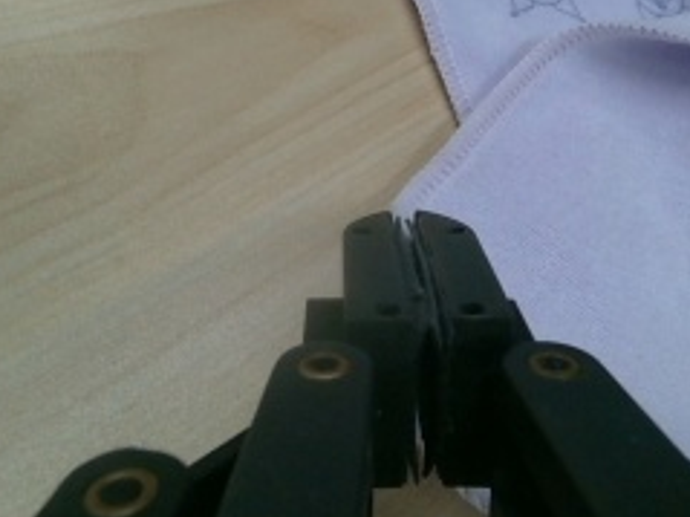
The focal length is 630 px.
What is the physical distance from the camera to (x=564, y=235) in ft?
0.48

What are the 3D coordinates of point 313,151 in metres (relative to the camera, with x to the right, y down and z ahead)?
(-0.008, -0.026, 0.148)

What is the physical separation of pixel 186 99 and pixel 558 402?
11.2 centimetres

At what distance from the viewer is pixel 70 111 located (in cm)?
13.4

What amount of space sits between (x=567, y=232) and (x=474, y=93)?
0.160 feet

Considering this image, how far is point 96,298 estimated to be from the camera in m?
0.12

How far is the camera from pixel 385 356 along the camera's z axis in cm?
7.9

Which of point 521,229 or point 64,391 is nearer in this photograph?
point 64,391

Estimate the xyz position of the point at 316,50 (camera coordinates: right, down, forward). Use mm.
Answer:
(-8, -55, 163)

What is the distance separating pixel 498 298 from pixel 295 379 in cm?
2.9

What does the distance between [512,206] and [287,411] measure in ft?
0.32

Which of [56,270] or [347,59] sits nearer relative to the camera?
[56,270]

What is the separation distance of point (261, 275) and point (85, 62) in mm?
65

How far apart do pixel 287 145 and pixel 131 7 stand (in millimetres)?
53

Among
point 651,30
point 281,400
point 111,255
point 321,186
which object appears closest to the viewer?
point 281,400

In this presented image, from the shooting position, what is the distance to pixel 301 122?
151 millimetres

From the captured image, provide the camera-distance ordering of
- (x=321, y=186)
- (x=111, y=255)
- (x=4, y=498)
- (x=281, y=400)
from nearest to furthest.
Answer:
(x=281, y=400), (x=4, y=498), (x=111, y=255), (x=321, y=186)

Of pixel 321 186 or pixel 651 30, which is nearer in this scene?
pixel 321 186

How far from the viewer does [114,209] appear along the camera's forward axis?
0.416 ft

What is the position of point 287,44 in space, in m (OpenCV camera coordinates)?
(-0.015, -0.056, 0.161)

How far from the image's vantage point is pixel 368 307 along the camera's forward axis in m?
0.08

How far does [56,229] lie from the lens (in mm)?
121

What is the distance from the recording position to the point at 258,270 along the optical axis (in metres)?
0.13
